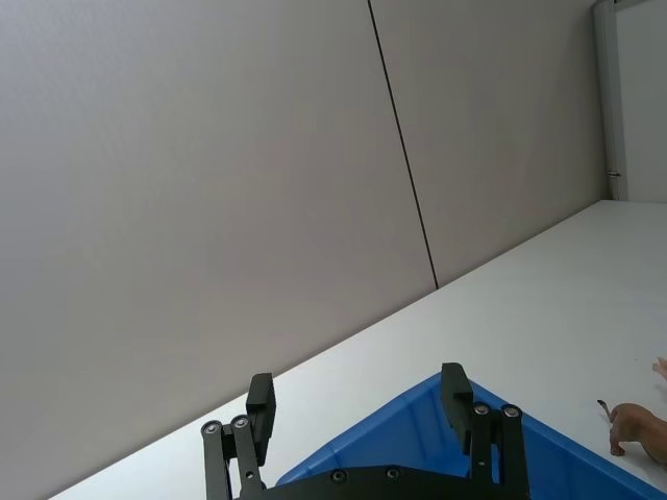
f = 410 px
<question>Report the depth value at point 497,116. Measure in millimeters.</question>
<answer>About 652 millimeters.</answer>
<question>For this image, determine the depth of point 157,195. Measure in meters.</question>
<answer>Maybe 0.446 meters.</answer>
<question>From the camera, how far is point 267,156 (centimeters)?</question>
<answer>The camera is 49.7 centimeters from point 267,156.</answer>
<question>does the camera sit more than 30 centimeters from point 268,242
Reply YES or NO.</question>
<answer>YES.</answer>
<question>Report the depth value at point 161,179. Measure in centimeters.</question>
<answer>Roughly 44.5 centimeters from the viewpoint.</answer>
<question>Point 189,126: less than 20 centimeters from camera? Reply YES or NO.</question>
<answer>NO.</answer>
